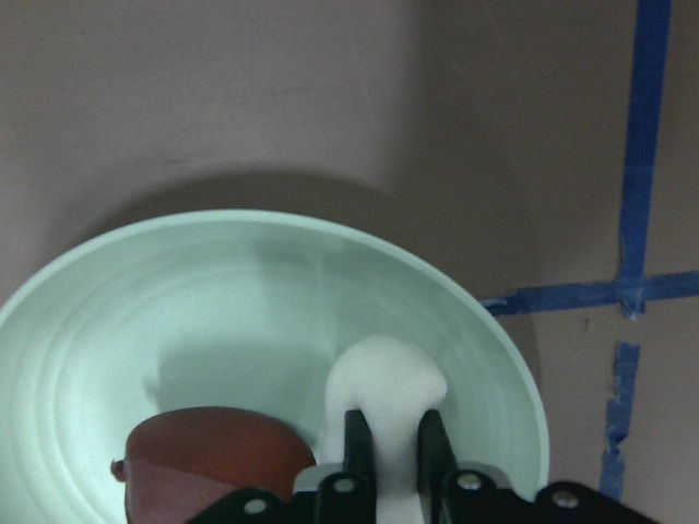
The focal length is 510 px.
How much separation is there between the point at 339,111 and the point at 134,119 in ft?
0.213

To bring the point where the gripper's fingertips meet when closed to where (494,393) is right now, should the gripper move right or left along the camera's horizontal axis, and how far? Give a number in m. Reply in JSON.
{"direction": "right", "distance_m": 0.037}

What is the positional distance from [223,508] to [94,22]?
140 mm

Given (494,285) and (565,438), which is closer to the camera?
(494,285)

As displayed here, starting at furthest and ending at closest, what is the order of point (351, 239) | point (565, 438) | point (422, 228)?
point (565, 438) > point (422, 228) > point (351, 239)

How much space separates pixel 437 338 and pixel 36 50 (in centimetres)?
15.7

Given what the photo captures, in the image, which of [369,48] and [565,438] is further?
[565,438]

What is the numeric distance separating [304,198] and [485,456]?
4.61 inches

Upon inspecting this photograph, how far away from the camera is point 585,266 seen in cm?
18.0

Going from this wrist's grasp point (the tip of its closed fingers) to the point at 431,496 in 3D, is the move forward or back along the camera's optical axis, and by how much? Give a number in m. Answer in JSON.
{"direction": "back", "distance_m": 0.035}

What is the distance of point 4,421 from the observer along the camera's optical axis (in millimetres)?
177

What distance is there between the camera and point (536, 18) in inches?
5.90

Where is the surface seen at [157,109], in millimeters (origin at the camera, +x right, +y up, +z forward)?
(-61, 49, 160)

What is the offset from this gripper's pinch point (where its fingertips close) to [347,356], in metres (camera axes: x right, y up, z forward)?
(-0.014, 0.028, 0.001)

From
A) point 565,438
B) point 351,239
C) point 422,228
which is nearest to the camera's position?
point 351,239

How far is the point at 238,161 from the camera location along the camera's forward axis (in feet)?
0.544

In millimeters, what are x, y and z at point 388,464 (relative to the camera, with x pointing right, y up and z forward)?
(10, -58, 146)

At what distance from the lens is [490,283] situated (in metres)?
0.182

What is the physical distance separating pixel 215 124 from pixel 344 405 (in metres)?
0.097

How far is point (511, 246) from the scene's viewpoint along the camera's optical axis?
0.579 ft

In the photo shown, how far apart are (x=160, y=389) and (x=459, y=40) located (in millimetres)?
161

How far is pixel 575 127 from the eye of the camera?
162 millimetres

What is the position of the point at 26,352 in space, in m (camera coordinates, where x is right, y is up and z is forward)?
(-0.109, -0.029, 0.169)

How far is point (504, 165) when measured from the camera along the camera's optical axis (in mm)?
166

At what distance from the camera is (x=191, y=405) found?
0.639 feet

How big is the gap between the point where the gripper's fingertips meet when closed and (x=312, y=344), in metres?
0.046

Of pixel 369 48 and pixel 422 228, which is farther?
pixel 422 228
